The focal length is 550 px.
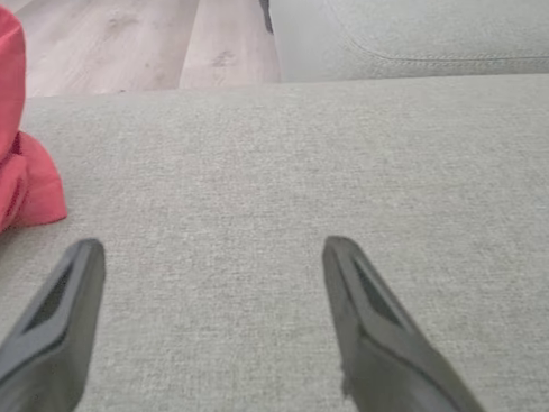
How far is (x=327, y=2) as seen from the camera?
31.02 inches

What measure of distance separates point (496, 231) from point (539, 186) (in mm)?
46

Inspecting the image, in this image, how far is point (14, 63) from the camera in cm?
23.5

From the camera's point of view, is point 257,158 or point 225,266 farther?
point 257,158

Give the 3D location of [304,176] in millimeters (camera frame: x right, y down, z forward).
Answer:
(15, -14, 281)

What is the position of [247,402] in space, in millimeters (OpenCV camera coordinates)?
(-8, 62, 174)

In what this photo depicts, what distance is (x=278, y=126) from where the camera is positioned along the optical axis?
335 mm

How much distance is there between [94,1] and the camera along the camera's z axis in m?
2.165

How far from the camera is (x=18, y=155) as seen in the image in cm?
23.6

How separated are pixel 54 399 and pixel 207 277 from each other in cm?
14.2

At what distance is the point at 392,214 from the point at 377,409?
0.174m

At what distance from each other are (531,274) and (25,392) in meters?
0.198

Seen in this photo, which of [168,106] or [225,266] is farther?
[168,106]

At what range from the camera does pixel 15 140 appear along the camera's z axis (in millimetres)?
242

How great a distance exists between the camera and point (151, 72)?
58.99 inches

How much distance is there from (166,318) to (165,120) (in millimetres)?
183

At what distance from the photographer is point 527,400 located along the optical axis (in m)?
0.176

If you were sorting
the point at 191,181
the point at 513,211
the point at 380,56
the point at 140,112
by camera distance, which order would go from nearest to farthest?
the point at 513,211, the point at 191,181, the point at 140,112, the point at 380,56

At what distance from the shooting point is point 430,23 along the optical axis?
0.625 m

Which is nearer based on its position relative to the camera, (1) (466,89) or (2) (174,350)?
(2) (174,350)

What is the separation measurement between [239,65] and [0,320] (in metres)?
1.397

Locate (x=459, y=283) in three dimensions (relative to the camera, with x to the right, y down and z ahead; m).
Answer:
(0.069, 0.029, 0.215)

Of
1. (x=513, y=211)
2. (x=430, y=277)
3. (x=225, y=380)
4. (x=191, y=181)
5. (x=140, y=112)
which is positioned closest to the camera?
(x=225, y=380)
